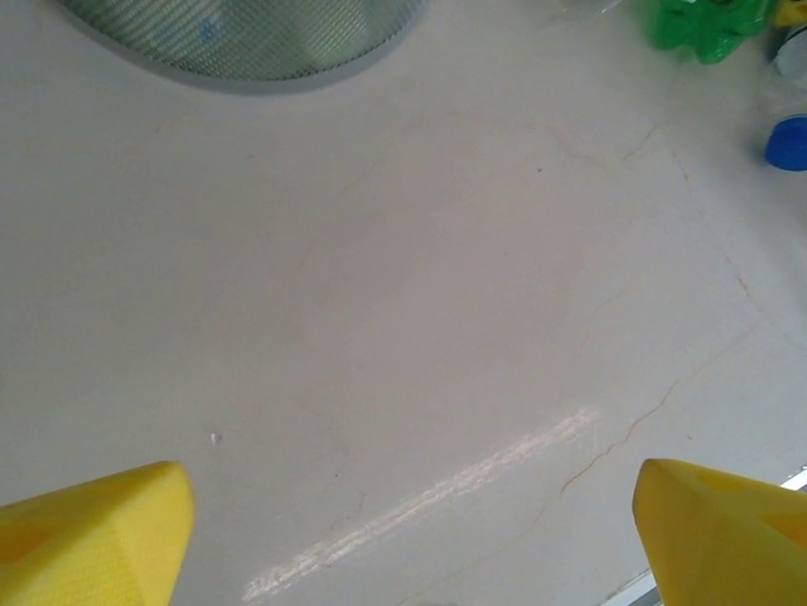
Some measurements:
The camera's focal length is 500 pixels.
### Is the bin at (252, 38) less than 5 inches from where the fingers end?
No.

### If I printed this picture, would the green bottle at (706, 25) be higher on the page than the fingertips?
Yes.

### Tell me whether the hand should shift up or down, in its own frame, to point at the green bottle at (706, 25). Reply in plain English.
In the tool frame, pointing straight at the green bottle at (706, 25) requires the gripper to move up.

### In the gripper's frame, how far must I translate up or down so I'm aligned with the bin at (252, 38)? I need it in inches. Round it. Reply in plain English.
The TCP, moving up or down in the gripper's own frame to center on the bin at (252, 38), needs to go 3 inches up.

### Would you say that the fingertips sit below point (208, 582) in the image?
No.

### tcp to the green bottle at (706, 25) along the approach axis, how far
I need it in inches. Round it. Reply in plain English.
Projected onto the approach axis, the distance from the fingertips to the green bottle at (706, 25) comes to 9 inches.

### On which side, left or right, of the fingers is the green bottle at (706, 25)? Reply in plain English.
The green bottle at (706, 25) lies to the gripper's right.

